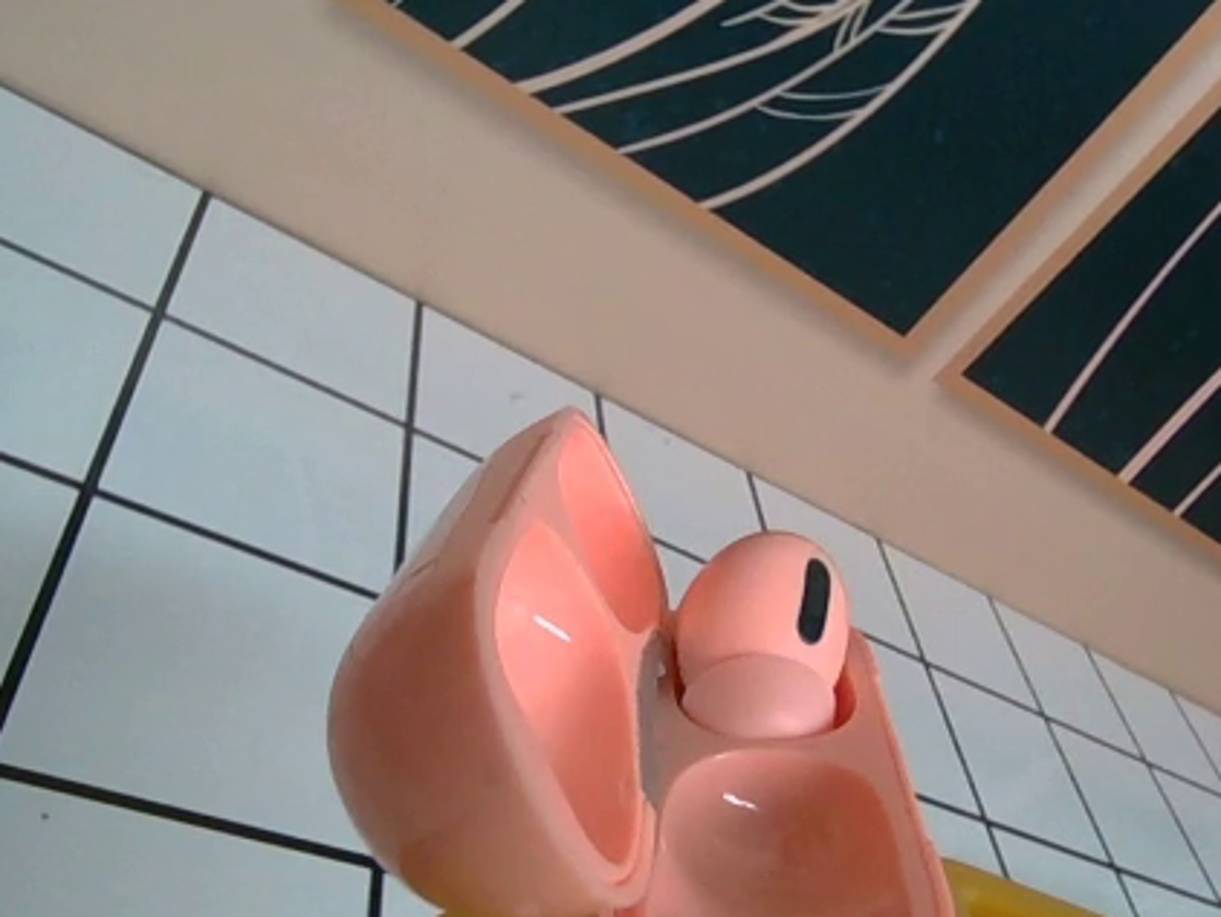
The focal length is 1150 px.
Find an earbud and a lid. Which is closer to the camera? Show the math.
Earbud: at (765, 620), depth ≈ 8.8 cm
Lid: at (499, 675), depth ≈ 6.3 cm
Compare the depths: 6.3 < 8.8
Closer: lid
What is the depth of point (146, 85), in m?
0.46
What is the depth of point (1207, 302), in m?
0.61
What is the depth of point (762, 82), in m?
0.50
